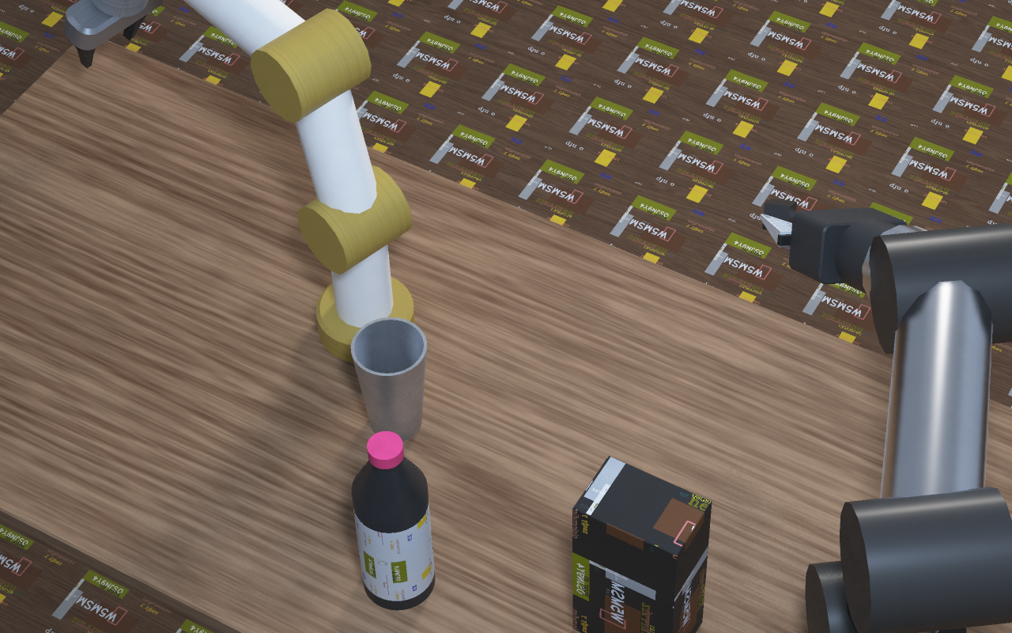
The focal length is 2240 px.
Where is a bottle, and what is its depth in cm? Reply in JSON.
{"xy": [393, 526], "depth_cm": 189.4}
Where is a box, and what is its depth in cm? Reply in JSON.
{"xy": [638, 554], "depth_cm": 183.2}
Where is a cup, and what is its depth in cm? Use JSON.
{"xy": [391, 373], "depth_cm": 202.3}
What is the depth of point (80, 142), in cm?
238.4
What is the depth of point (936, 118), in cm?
371.0
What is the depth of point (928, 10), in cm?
388.2
